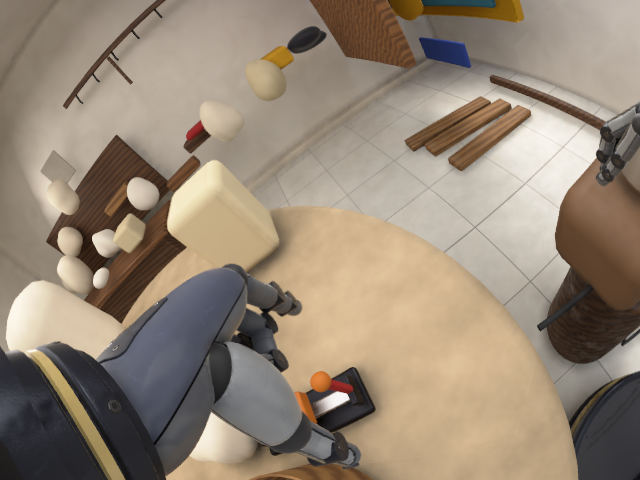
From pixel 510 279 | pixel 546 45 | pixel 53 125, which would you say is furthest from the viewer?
pixel 53 125

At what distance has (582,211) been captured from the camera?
344 millimetres

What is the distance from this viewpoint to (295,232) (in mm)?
746

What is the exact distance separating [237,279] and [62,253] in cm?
330.6

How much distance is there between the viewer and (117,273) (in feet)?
6.471

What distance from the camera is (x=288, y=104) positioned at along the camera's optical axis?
234.1 centimetres

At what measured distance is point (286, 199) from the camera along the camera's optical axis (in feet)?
7.457

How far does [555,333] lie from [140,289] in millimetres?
2691

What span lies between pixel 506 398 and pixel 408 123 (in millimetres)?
2085

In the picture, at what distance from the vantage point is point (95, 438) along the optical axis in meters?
0.036

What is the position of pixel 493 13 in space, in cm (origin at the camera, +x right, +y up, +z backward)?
(86.2, 112.6, -92.4)

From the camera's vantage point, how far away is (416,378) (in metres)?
0.396

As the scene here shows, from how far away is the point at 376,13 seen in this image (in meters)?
1.165

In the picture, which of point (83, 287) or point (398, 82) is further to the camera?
point (398, 82)

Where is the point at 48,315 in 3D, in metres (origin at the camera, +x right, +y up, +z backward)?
(-0.796, -0.221, -0.553)

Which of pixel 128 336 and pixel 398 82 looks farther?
pixel 398 82

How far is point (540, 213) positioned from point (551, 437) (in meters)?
1.222

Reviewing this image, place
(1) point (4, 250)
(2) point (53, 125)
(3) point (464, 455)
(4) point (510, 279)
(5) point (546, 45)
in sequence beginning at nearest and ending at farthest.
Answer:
(3) point (464, 455) → (4) point (510, 279) → (5) point (546, 45) → (2) point (53, 125) → (1) point (4, 250)

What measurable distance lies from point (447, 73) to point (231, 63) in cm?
189.9

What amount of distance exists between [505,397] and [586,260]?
303 millimetres

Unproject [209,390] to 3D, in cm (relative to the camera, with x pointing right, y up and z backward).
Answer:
(-3.4, -4.6, -7.5)

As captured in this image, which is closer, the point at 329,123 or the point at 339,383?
the point at 339,383

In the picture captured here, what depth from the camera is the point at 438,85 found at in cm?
210.6
